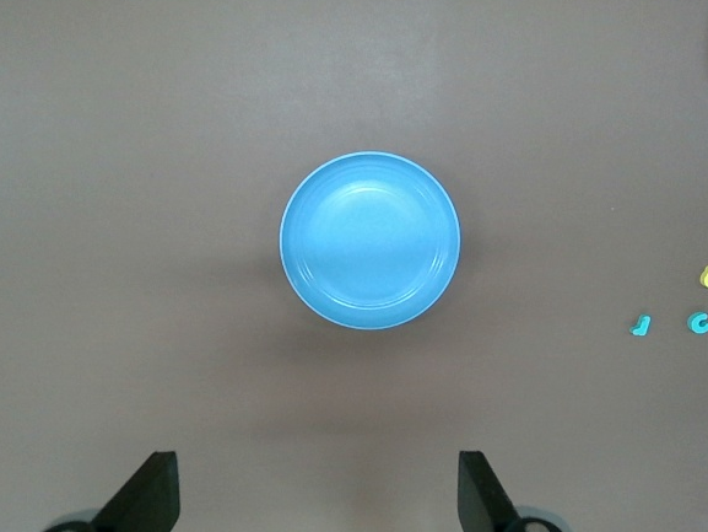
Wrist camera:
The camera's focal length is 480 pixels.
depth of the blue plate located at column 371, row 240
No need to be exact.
Its depth is about 54 cm.

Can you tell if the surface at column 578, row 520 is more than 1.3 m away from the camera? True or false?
false

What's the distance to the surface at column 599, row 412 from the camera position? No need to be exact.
I'd estimate 59 cm.

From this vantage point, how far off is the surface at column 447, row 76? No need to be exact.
That's 51 cm.

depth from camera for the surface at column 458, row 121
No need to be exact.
It's about 52 cm away.

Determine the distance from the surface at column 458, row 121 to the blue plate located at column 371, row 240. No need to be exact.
About 16 cm apart.

